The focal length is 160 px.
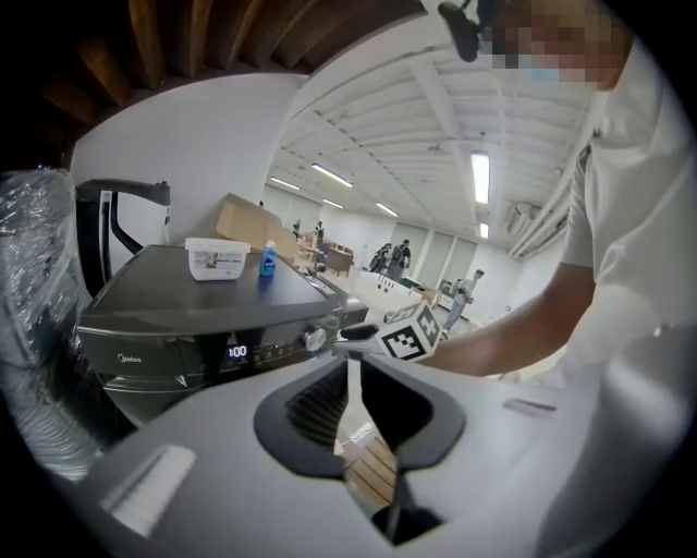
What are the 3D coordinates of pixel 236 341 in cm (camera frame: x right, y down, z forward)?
(-20.8, 12.0, 25.0)

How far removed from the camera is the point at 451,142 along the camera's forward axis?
131.7 cm

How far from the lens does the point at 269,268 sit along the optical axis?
50.7 cm

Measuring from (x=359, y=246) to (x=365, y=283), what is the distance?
5.583 feet

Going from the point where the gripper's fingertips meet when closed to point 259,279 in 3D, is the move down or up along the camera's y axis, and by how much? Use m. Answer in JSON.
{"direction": "up", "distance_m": 0.041}

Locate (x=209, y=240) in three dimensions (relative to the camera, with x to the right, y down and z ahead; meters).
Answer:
(-0.334, -0.083, 0.310)

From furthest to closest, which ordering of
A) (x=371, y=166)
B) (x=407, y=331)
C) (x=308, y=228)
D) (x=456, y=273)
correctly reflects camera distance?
(x=308, y=228) > (x=456, y=273) > (x=371, y=166) > (x=407, y=331)

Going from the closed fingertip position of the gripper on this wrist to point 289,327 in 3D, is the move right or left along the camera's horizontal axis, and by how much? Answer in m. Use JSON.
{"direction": "left", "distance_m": 0.142}

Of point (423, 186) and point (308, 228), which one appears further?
point (308, 228)

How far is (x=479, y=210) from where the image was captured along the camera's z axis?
9.463 ft

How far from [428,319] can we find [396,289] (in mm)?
3211

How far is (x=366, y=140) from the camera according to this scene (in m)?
2.179

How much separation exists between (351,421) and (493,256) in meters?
5.095

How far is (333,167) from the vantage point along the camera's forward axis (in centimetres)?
359.8

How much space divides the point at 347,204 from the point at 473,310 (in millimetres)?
4800

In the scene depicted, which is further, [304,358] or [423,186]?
[423,186]

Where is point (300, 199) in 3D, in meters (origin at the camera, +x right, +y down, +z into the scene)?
(-1.708, -2.481, 4.979)

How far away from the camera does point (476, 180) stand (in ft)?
5.141

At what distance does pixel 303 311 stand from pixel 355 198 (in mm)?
5029

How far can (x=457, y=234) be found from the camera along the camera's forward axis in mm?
4439

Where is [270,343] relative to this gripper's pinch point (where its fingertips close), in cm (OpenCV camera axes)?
(-17.5, 8.7, 19.3)

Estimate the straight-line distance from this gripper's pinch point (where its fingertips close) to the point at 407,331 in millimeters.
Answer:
129

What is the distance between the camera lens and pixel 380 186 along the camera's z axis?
152.76 inches

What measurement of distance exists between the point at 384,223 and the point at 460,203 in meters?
2.370

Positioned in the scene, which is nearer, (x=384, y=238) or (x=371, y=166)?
(x=371, y=166)

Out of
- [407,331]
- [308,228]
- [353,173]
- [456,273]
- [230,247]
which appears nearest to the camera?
[407,331]

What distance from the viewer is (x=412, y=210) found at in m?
4.669
